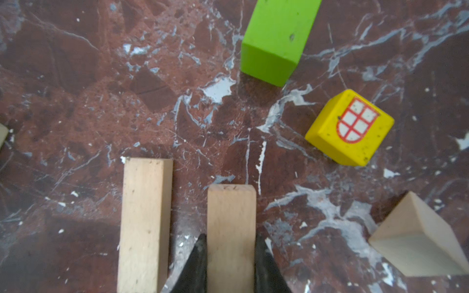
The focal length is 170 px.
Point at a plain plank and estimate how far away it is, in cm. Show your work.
Location: (231, 210)
Edges: (207, 238), (255, 238)
Apparent size = 255 - 207 = 48 px
Real size ≈ 2.4 cm
Distance = focal length × real size / apparent size = 170 × 2.4 / 48 = 8.5 cm
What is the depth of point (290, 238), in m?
0.11
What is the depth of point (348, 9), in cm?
10.8
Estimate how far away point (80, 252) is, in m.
0.11
